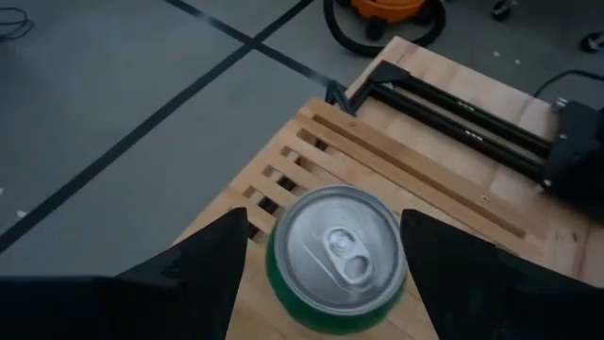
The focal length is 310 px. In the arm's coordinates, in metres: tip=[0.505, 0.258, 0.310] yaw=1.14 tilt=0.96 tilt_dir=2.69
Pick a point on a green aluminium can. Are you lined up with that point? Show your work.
Green aluminium can: at (336, 263)
Spot straight below the gripper: (327, 246)
Error right in the picture ≈ 0.003 m
Error up in the picture ≈ -0.006 m
Picture right, in the arm's axes = (cos(yaw), sin(yaw)) = (cos(1.14), sin(1.14)) = (0.418, 0.909)
Picture up, in the arm's axes = (-sin(yaw), cos(yaw)) = (-0.909, 0.418)
Move = error right · picture right + error up · picture up = 0.003 · (0.418, 0.909) + (-0.006) · (-0.909, 0.418) = (0.007, 0.000) m
Goal = tip + move = (0.505, 0.258) + (0.007, 0.000) = (0.512, 0.258) m
Distance to move = √(0.007² + 0.000²) = 0.007 m
Lined up (within 0.02 m)? 0.007 < 0.02, so yes
